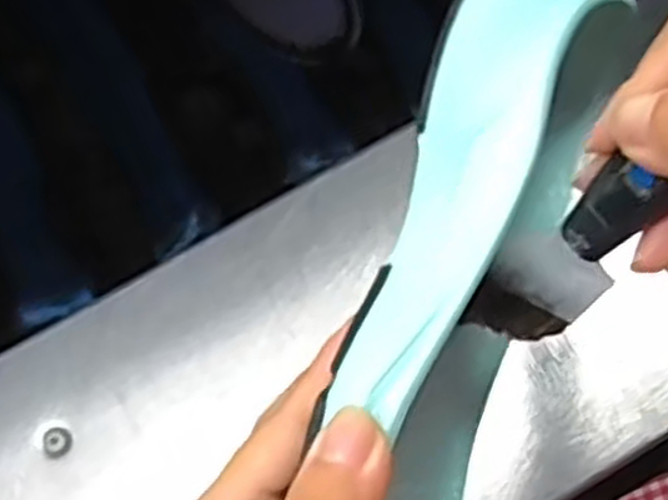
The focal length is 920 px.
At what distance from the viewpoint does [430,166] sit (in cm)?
26.1

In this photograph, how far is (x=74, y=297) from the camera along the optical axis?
2.093ft

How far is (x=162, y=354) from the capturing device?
55.3 centimetres

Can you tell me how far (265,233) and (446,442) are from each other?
27.5cm

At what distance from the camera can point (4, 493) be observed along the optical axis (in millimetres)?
555

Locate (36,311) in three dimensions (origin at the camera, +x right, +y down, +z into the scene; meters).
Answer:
(-0.174, 0.040, 0.625)

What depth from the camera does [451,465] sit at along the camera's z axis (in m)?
0.300

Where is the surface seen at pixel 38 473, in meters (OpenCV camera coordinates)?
(-0.157, 0.126, 0.554)

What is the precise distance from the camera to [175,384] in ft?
1.791

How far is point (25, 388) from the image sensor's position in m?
0.567

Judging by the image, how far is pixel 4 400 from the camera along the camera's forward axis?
56.7 centimetres

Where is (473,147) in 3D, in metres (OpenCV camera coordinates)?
(0.040, -0.028, 0.257)

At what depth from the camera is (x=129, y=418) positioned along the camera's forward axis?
54.7 centimetres

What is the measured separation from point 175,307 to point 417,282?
1.074ft
